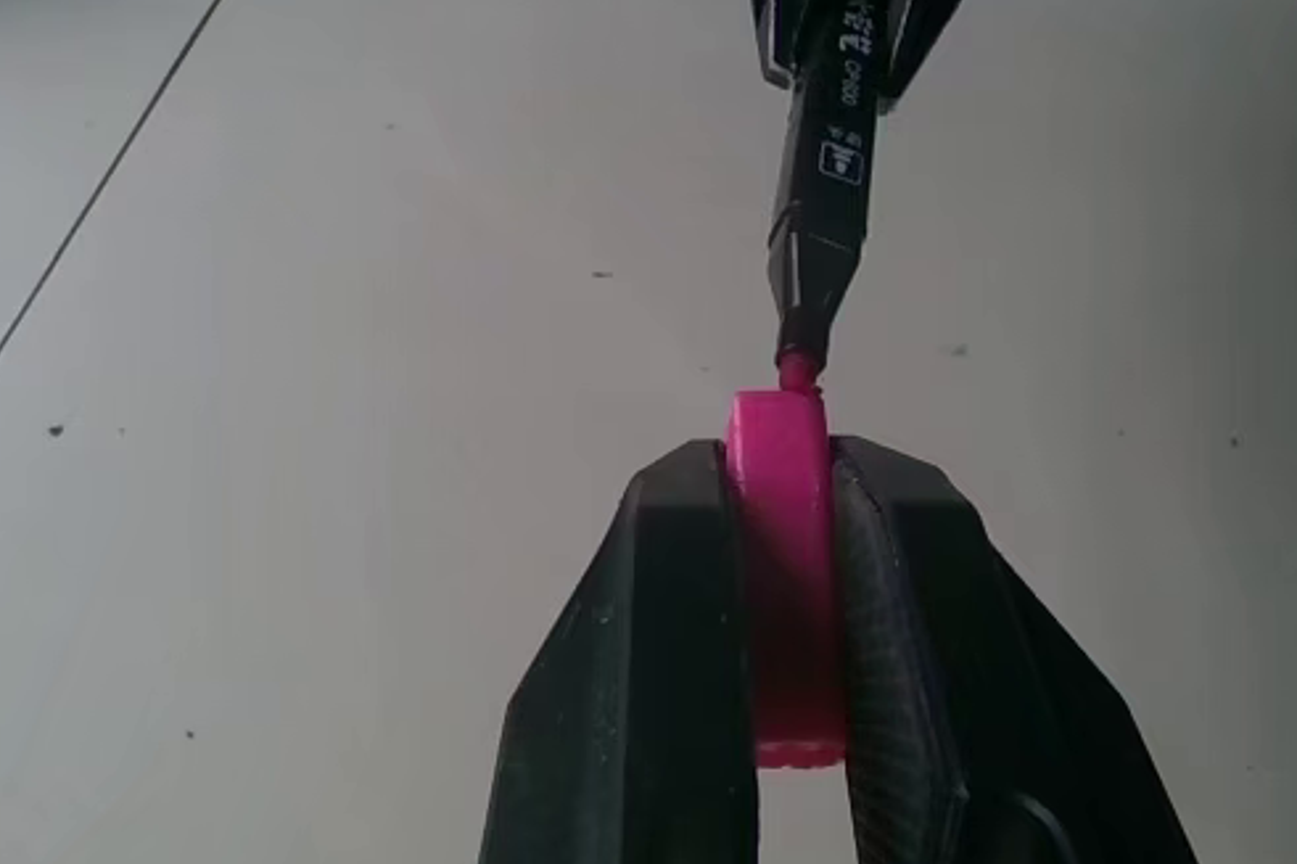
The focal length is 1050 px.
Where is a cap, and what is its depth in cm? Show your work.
Position in the image: (783, 548)
Edges: (771, 391), (810, 764)
Span in the image = √((810 - 771)² + (764 - 391)²) = 375 px
Physical span ≈ 3.2 cm
Distance from the camera = focal length × physical span / span in the image = 1050 × 3.2 / 375 = 9.0 cm
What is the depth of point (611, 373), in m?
0.202
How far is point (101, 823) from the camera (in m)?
0.152
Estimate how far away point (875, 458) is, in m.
0.087
